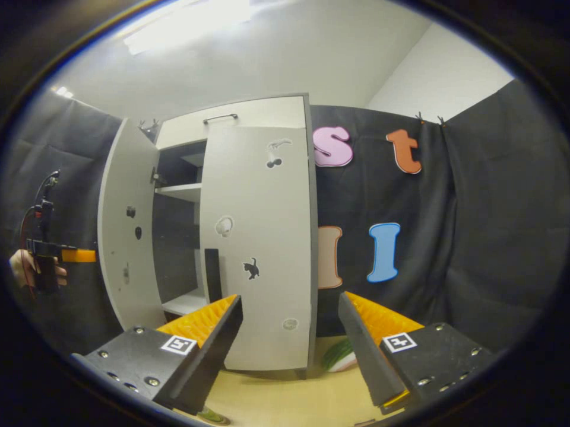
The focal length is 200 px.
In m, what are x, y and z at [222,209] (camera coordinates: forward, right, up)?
(0.443, -0.152, 0.013)

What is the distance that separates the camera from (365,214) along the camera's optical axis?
76.6 centimetres

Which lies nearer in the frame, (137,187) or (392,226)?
(137,187)

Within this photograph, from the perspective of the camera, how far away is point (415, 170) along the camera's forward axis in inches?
29.56

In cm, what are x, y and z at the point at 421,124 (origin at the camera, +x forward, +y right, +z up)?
(76.4, 77.7, 58.7)

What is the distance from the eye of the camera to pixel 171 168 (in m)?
0.570

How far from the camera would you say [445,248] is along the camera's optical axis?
706mm

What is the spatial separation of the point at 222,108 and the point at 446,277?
4.424ft

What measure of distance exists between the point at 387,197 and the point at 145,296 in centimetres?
101.0

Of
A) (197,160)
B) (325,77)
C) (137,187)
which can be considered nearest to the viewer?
(137,187)

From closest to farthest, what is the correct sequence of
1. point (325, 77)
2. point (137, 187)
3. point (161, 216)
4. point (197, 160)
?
point (137, 187), point (161, 216), point (197, 160), point (325, 77)

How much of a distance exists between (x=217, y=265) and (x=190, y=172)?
50.0cm

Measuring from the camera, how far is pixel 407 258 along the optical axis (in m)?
0.747

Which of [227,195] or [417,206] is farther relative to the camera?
[417,206]

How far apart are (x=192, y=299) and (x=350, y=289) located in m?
0.674

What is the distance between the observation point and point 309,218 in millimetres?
433

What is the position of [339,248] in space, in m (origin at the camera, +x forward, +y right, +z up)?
(0.770, 0.233, -0.167)

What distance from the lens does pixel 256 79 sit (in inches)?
59.26

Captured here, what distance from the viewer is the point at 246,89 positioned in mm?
1650

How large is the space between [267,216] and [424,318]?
111.7cm

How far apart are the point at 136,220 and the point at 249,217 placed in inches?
12.95

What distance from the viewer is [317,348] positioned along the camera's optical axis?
65.4 cm

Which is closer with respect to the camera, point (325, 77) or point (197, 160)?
point (197, 160)
